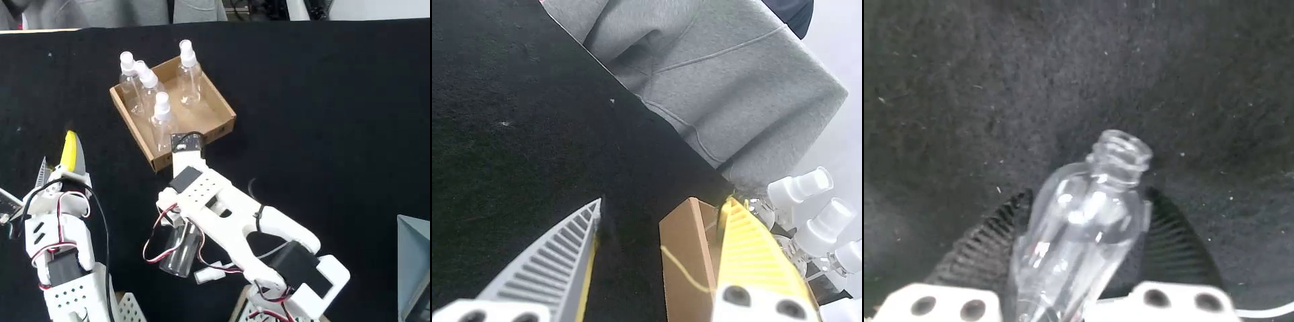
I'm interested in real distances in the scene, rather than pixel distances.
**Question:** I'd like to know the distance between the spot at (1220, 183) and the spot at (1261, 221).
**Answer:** 3.0 centimeters

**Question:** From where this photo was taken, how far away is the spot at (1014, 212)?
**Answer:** 11.2 centimeters

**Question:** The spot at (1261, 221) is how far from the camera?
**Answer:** 14.1 centimeters

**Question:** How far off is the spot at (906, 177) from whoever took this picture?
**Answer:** 14.4 centimeters

